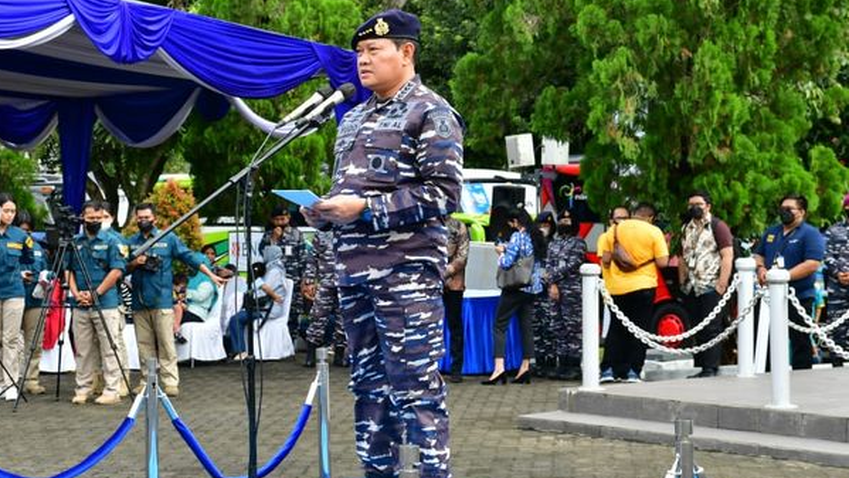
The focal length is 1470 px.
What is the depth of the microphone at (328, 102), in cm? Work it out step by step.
Edges: (302, 124), (354, 86)
Real size parallel to the image plane: about 23.9 cm
Size in the image = sqrt((354 - 302)^2 + (124 - 86)^2) = 64 px
Distance = focal length * real size / size in the image = 1470 * 23.9 / 64 = 549.0 cm
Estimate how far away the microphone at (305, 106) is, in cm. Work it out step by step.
Edges: (280, 126), (329, 87)
Real size parallel to the image plane: about 23.7 cm
Size in the image = sqrt((329 - 280)^2 + (126 - 87)^2) = 63 px
Distance = focal length * real size / size in the image = 1470 * 23.7 / 63 = 553.0 cm
